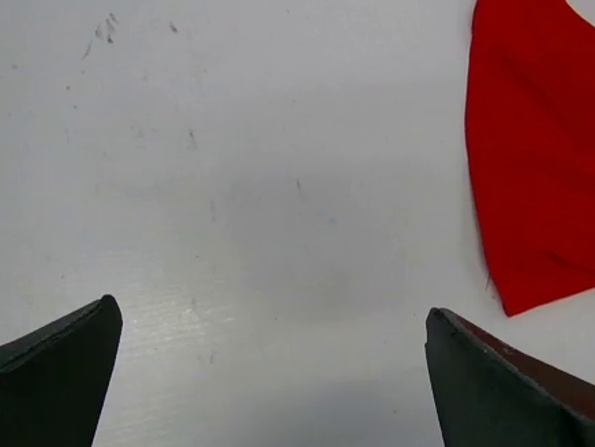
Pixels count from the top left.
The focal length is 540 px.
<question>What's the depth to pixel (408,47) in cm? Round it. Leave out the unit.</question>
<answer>43</answer>
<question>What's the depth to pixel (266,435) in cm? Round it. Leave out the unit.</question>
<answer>35</answer>
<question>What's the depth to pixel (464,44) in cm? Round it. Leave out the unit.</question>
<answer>44</answer>
